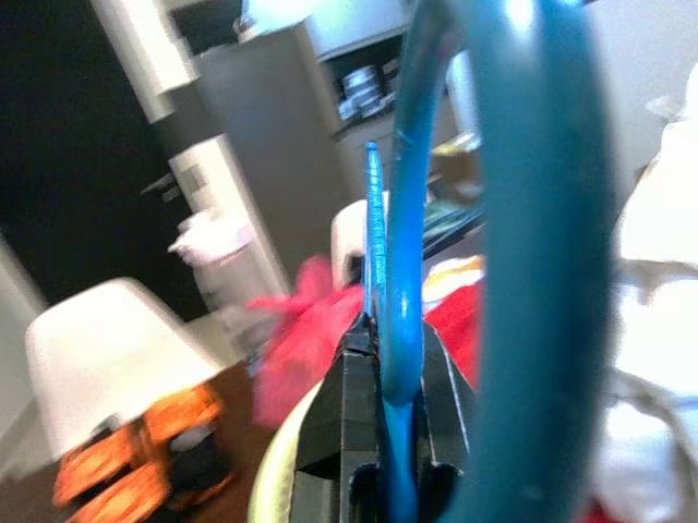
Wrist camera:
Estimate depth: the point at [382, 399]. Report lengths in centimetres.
7.2 cm.
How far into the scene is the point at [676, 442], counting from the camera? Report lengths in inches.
7.2 in.
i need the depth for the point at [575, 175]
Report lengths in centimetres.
3.8 cm.
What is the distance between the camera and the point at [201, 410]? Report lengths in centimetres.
44.3 cm.
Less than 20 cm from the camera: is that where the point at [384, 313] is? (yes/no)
Yes.
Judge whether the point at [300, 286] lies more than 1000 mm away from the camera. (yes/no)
No.
